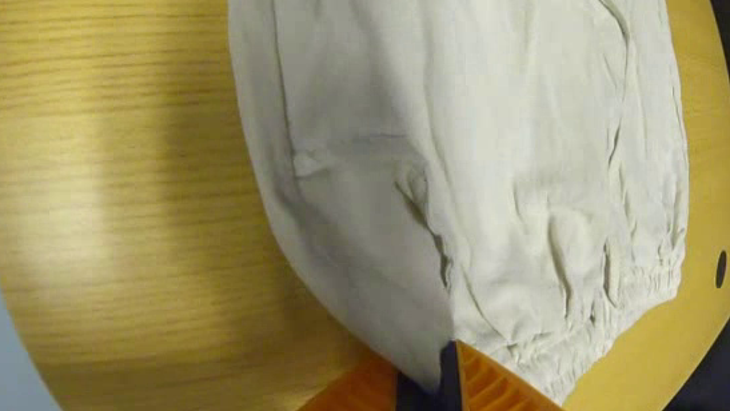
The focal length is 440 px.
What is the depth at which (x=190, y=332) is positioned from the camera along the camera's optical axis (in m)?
0.119

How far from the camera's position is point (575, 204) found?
19.6cm

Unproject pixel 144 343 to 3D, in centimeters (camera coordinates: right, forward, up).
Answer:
(-6.7, 11.2, -4.9)

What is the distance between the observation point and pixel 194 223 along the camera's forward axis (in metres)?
0.119

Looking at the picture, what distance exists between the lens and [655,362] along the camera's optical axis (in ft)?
1.037

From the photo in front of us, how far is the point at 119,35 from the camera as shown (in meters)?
0.101

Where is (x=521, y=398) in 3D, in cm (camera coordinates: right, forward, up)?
(3.9, 9.9, -6.0)

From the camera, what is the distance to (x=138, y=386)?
0.110 meters

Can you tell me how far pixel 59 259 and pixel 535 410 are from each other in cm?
13.6

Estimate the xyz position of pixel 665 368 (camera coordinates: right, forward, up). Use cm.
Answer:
(30.1, 33.6, -20.6)

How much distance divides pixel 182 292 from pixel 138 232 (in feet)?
0.078

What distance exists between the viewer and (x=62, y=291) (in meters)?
0.100

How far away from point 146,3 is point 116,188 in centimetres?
6.3

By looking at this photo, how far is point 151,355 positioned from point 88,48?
4.07 inches

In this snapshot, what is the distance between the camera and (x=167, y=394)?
11.5cm

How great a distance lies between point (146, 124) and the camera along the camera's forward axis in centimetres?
10.9
